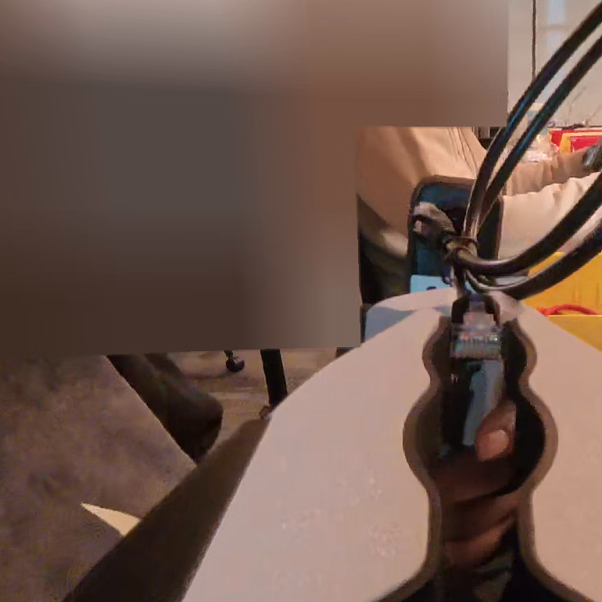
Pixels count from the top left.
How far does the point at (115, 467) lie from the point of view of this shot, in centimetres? 28.1 cm
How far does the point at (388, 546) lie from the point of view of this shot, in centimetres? 7.2 cm
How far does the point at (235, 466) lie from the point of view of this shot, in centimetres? 9.0 cm
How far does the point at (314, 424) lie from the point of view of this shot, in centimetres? 9.6 cm
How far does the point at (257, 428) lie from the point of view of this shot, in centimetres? 9.7 cm
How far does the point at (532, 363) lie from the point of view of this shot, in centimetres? 10.1 cm
